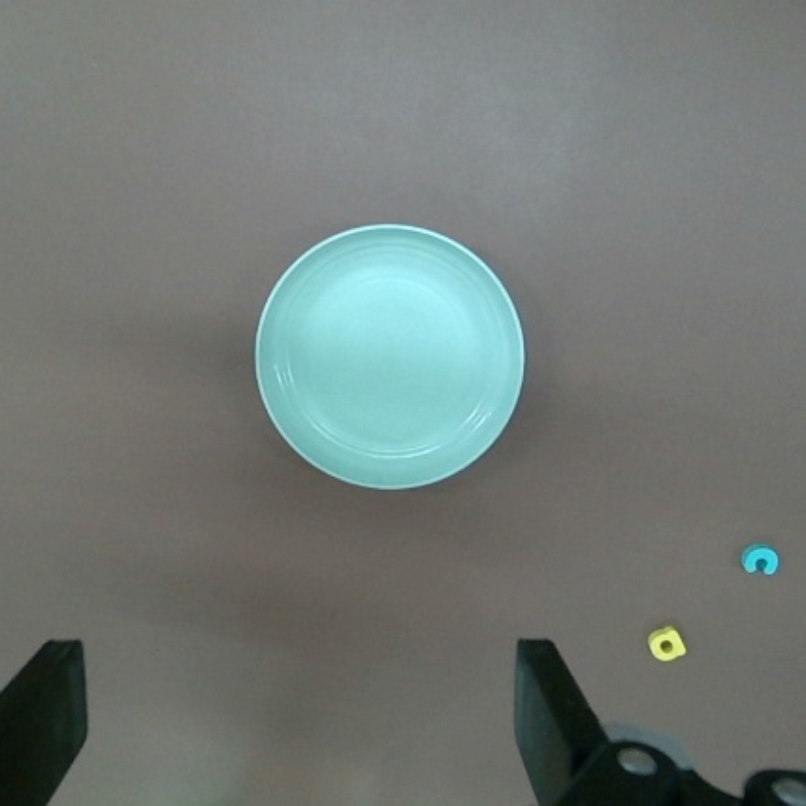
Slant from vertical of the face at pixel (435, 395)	88°
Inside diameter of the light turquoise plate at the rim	18 centimetres
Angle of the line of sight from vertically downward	14°
